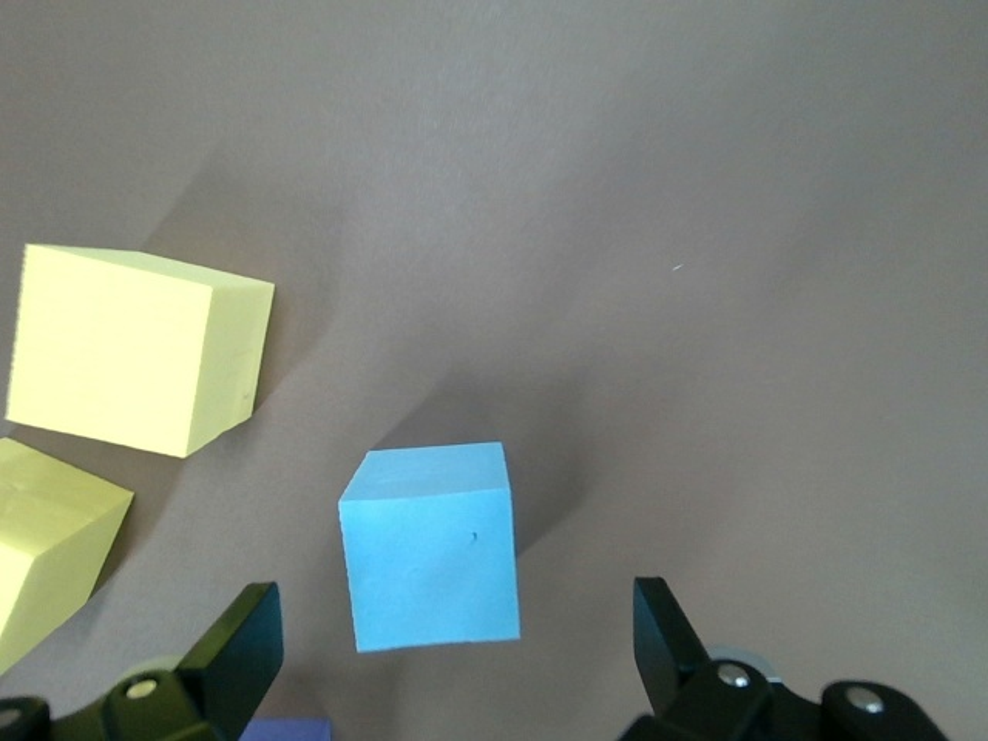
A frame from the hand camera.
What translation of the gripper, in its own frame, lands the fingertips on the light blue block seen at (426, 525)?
Head 1.4 cm left, 0.1 cm up and 4.7 cm forward.
